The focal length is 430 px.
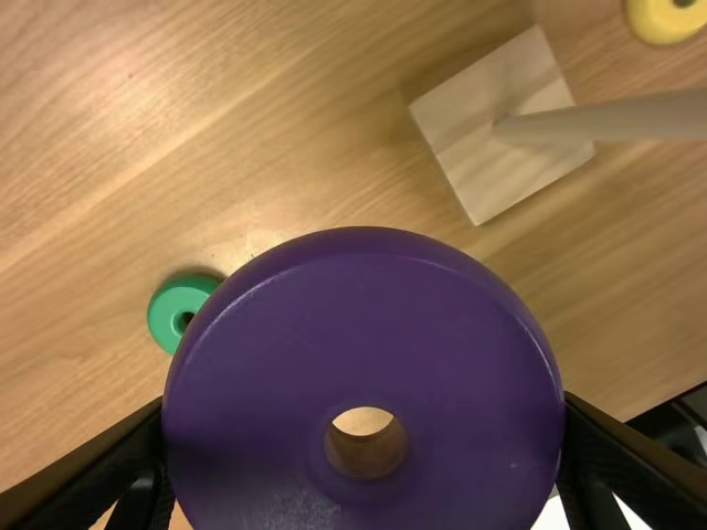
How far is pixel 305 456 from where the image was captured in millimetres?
77

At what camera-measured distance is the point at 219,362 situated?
7.3 centimetres

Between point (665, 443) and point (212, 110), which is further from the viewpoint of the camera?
point (665, 443)

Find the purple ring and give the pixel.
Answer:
(442, 331)

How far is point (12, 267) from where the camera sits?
0.282m

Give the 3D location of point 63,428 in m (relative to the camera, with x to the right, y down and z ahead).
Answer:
(-0.217, 0.123, 0.316)

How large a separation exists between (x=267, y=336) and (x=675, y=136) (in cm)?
12.7

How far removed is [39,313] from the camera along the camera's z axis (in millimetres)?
291

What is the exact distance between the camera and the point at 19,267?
0.282 metres

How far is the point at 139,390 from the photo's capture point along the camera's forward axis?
0.309 m

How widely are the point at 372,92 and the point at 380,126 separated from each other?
0.067ft

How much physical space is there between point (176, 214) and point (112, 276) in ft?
0.205

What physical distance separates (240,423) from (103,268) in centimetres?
25.7

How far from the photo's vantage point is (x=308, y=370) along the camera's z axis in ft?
0.241

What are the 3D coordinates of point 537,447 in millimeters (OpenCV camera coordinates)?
(32, 33, 77)

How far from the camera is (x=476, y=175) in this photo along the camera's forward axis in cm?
25.6

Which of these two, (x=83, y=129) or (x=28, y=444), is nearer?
(x=83, y=129)

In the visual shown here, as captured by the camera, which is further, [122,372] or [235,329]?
[122,372]
